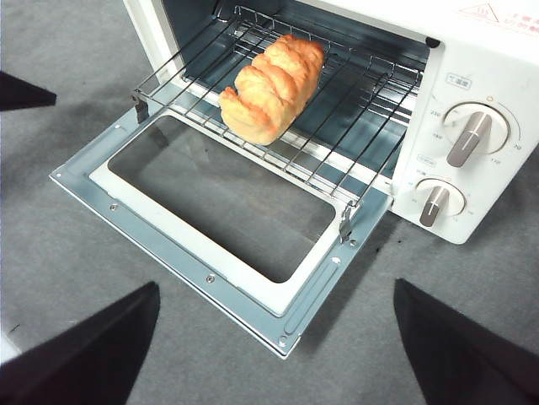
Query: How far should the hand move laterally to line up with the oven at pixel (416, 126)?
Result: My estimate is 3.7 in to the right.
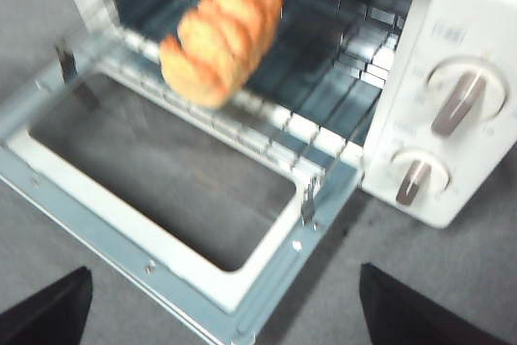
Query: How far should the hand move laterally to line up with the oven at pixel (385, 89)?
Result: My estimate is 3.6 in to the right.
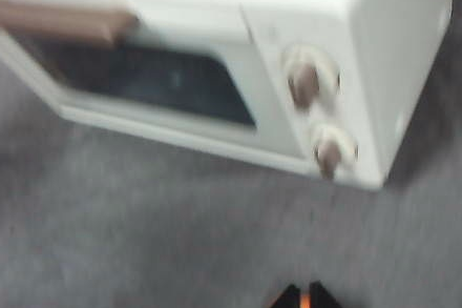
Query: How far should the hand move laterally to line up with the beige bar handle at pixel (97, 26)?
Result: My estimate is 5.0 in to the left.
